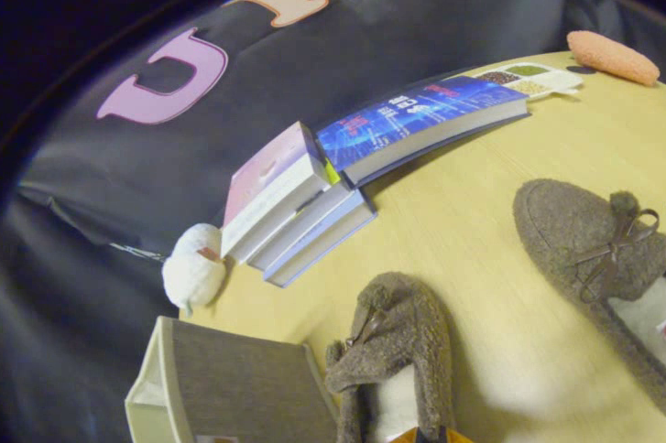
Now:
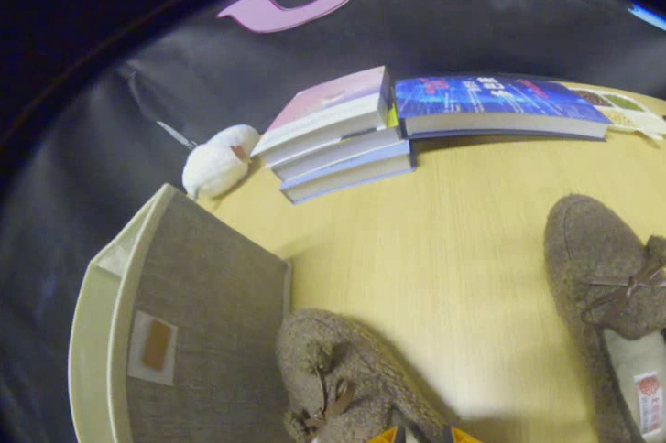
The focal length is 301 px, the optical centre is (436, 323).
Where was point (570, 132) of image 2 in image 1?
[496, 120]
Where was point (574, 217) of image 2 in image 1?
[536, 205]
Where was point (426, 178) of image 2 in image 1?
[390, 218]
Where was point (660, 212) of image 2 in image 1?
[613, 164]
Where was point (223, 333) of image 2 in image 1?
[278, 423]
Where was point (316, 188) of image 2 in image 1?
[296, 263]
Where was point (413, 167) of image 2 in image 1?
[374, 212]
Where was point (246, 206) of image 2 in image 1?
[241, 306]
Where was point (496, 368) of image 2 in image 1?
[534, 369]
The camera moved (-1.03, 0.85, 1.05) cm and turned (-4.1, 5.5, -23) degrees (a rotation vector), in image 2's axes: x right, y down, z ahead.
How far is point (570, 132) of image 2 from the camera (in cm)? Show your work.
Same point in image 1: (496, 120)
Lens distortion: too large to triangulate
Estimated depth ≈ 27.5 cm
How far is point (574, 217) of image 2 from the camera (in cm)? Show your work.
Same point in image 1: (536, 205)
Lens distortion: too large to triangulate
Estimated depth ≈ 18.0 cm
